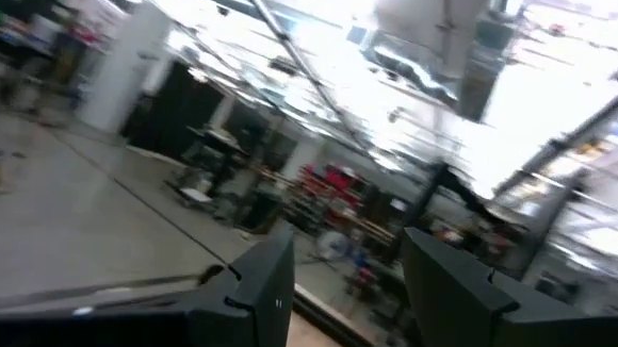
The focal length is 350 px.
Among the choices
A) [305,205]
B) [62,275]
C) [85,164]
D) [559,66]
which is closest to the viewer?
[62,275]

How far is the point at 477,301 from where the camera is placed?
63mm

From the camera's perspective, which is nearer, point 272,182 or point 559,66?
point 559,66

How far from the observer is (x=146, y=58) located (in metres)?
4.35

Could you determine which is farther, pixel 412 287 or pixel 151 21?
pixel 151 21

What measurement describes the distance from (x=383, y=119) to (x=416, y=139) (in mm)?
490

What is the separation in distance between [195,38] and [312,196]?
2476 mm

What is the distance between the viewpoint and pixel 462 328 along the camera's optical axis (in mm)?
69

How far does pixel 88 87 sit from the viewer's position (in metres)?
4.27

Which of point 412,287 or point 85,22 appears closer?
point 412,287

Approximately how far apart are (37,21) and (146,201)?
151.4 cm

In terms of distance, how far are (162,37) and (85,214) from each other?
283.2 cm

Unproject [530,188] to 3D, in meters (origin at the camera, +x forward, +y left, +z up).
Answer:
(3.638, -2.406, -0.168)

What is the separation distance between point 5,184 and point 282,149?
8.448ft

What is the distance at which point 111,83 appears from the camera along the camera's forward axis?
4.30m

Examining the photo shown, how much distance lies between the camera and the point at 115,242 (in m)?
2.19

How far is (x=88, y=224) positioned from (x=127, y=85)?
2.66 metres

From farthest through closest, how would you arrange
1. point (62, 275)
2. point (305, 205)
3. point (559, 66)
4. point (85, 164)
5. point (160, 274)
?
point (305, 205)
point (85, 164)
point (559, 66)
point (160, 274)
point (62, 275)

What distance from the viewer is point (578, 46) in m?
2.41

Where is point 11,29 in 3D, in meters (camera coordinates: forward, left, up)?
(2.493, 2.078, 1.007)

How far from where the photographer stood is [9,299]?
1421 millimetres

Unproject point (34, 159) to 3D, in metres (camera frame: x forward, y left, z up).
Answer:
(2.787, 2.169, 0.112)

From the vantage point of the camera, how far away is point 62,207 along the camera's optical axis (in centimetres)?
229.9
